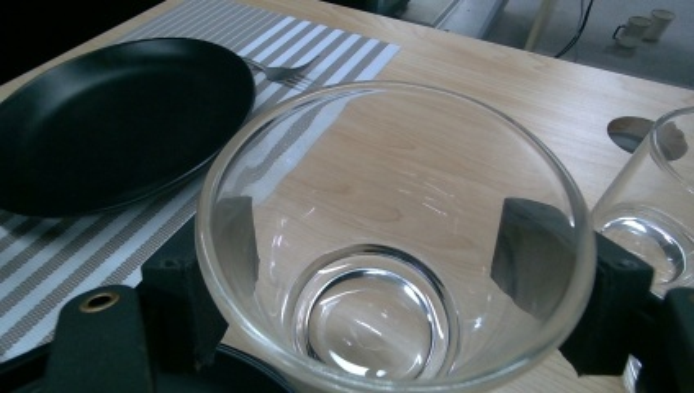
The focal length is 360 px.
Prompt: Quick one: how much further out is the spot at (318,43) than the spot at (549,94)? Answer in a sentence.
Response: In this image, the spot at (318,43) is behind the spot at (549,94) by roughly 6.8 centimeters.

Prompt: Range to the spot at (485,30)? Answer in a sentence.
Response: The range from the camera to the spot at (485,30) is 147.2 centimeters.

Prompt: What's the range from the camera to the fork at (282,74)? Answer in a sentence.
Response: Along the camera's viewing axis, the fork at (282,74) is 34.8 centimeters out.

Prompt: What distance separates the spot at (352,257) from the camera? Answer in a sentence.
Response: Measured from the camera, the spot at (352,257) is 12.5 centimeters away.

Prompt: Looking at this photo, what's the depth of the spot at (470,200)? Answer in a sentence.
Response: The spot at (470,200) appears at a camera distance of 9.8 centimeters.

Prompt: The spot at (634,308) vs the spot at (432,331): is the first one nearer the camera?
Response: Yes

